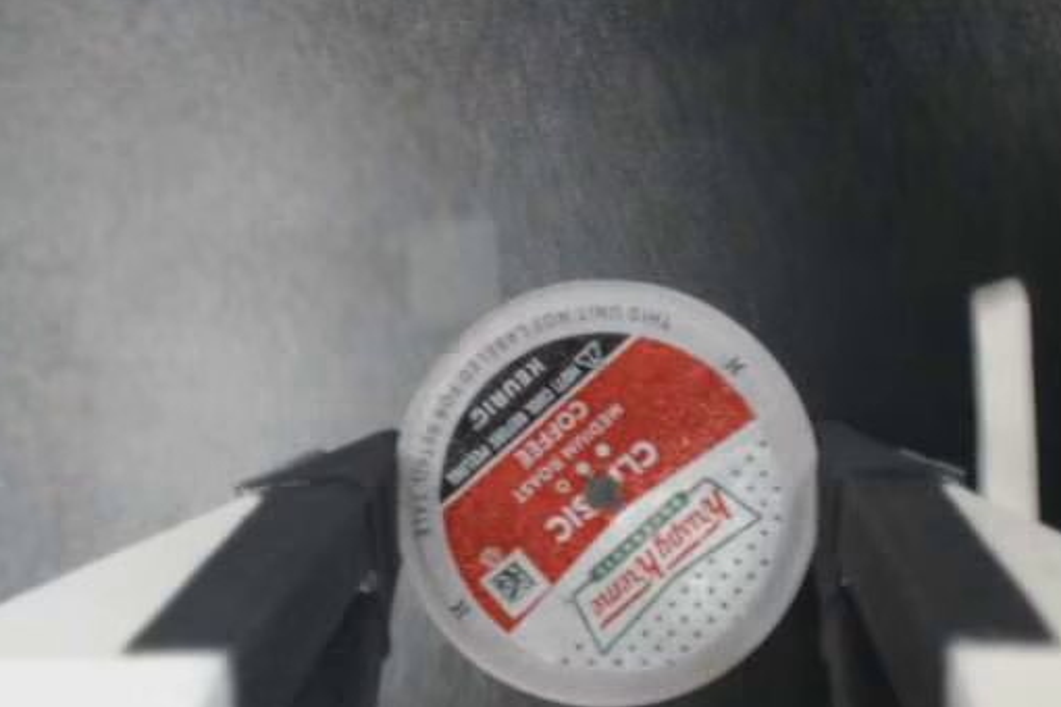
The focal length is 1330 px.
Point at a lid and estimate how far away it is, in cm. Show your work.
Location: (608, 443)
Edges: (607, 281), (607, 705)
Span in the image = 705 - 281 = 424 px
Physical span ~ 3.9 cm
Depth = focal length * physical span / span in the image = 1330 * 3.9 / 424 = 12.2 cm
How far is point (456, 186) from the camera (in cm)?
26.6
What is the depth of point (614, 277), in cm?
26.2
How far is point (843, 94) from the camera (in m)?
0.26
